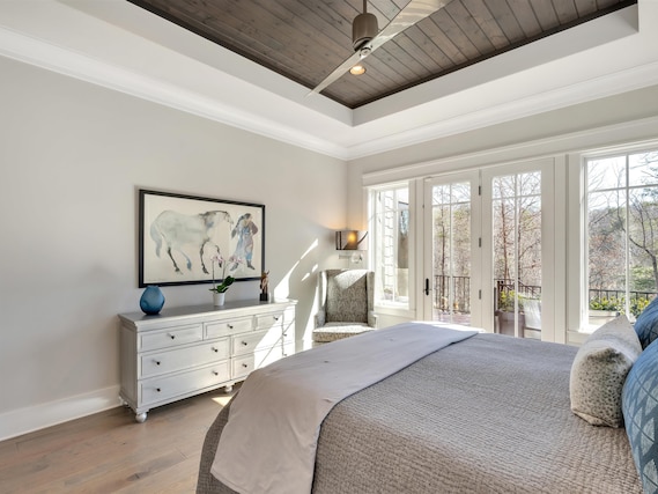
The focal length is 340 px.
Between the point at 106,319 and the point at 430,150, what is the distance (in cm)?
369

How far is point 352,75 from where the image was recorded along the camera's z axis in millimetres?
3284

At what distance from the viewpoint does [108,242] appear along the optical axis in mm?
2792

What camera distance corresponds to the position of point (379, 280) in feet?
15.4

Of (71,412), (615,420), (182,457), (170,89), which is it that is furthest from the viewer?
(170,89)

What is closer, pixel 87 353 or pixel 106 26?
pixel 106 26

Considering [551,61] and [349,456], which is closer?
[349,456]

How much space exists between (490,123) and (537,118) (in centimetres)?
42

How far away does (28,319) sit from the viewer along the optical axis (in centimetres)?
244

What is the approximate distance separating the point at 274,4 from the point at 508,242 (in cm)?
296

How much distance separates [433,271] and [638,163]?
204cm

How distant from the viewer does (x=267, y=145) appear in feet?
13.0

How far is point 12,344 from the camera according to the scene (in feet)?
7.80

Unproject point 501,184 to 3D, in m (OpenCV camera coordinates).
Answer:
(1.79, -0.65, 3.54)

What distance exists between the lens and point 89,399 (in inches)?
106

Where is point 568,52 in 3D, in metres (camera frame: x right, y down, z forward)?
(1.79, -1.45, 2.54)

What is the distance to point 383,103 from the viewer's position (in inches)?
145

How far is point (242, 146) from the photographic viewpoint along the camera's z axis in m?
3.71

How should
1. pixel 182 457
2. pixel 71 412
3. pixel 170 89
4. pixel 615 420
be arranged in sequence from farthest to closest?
pixel 170 89 > pixel 71 412 > pixel 182 457 > pixel 615 420

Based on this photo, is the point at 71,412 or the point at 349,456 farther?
the point at 71,412

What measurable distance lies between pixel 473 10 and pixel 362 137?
202 cm

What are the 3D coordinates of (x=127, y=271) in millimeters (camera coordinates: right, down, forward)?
(-1715, 208, 2895)

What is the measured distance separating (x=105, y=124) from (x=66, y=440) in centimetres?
238
